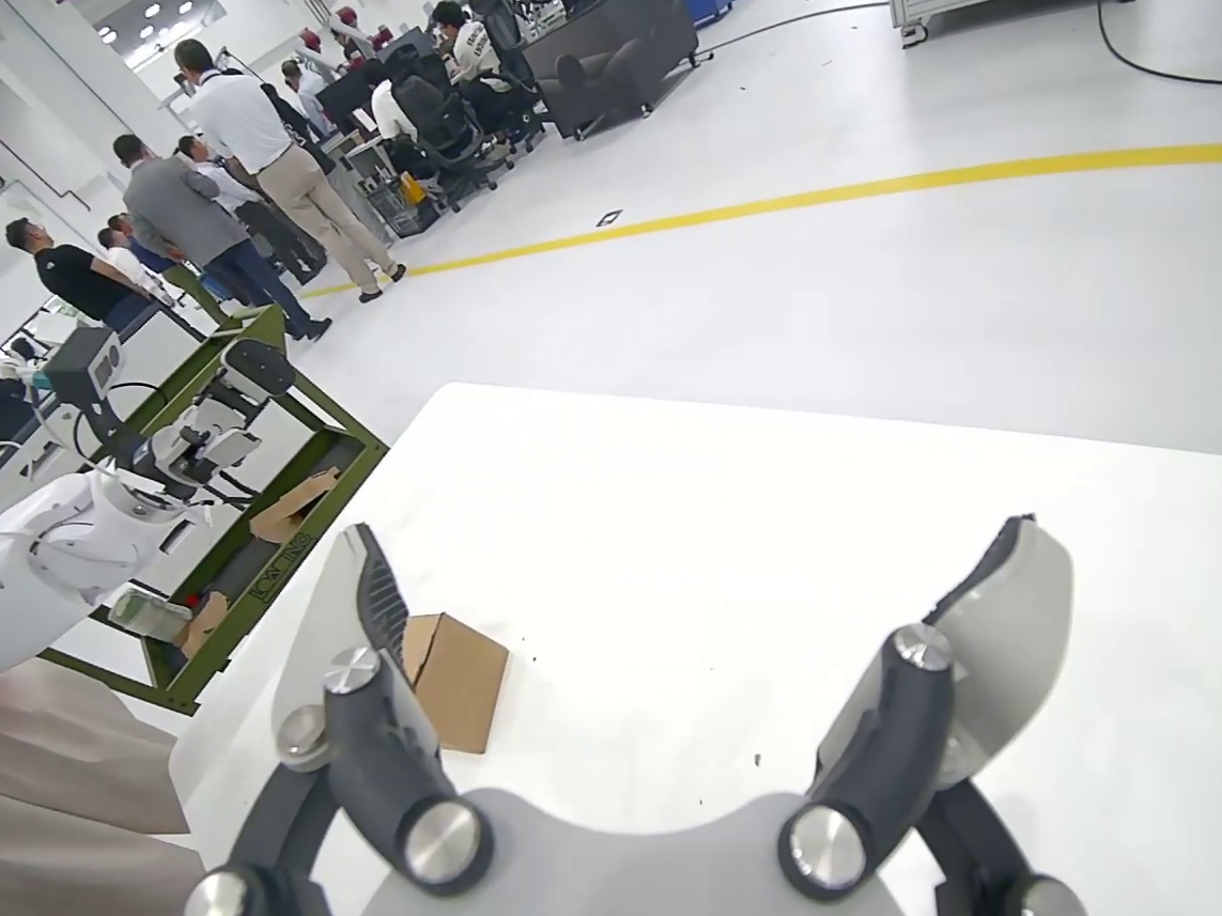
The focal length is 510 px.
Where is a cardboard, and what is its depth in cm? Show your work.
Location: (276, 524)
Endpoints: (256, 537), (335, 483)
Span in pixels = √((335 − 256)² + (537 − 483)²) = 96 px
Physical span ≈ 20.7 cm
Depth = focal length × physical span / span in pixels = 510 × 20.7 / 96 = 110.0 cm
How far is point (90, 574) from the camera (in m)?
0.405
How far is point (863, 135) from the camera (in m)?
1.912
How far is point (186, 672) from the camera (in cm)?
90.6
